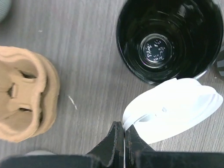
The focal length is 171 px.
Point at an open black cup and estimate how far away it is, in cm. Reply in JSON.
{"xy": [170, 39], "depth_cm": 22.0}
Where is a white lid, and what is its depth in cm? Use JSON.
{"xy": [175, 109], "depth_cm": 14.9}
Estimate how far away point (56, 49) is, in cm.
24.8
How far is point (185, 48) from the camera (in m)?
0.200
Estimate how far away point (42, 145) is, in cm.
27.0
